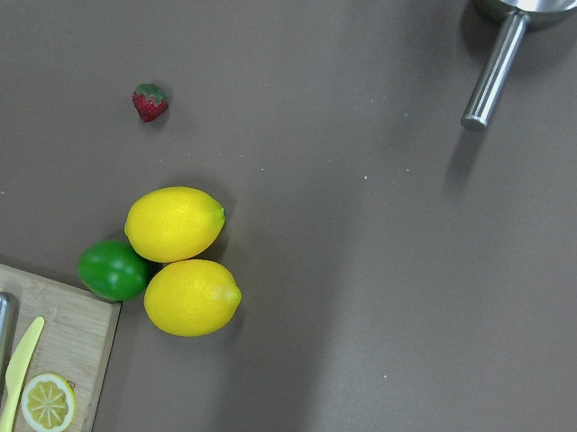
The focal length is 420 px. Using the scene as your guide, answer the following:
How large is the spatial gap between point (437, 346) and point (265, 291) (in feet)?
0.517

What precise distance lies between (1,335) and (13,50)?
0.311 meters

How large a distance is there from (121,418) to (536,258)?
410 millimetres

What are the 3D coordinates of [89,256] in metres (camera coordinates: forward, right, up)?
(0.378, -0.181, -0.038)

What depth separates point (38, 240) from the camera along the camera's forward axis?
0.443 metres

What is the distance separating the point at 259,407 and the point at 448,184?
26.3 centimetres

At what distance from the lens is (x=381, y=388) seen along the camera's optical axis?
1.186 feet

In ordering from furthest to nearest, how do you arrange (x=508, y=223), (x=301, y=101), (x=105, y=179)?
(x=105, y=179)
(x=301, y=101)
(x=508, y=223)

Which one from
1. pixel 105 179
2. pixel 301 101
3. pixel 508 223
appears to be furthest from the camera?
pixel 105 179

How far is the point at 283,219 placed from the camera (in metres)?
0.389

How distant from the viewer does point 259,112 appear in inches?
15.82

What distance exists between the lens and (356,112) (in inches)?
15.05

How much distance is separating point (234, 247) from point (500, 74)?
0.264 meters

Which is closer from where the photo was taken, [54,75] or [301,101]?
[301,101]

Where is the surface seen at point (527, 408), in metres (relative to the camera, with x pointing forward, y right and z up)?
(0.337, 0.193, -0.157)

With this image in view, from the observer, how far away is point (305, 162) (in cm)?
38.9

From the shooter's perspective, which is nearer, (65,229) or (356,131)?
(356,131)

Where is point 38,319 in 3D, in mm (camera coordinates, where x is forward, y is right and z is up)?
(417, -252, -105)

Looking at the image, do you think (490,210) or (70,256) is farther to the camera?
(70,256)

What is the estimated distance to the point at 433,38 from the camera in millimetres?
372

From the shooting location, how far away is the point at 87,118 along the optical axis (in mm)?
441

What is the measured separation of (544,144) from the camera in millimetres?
348

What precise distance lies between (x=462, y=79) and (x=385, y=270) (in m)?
0.181
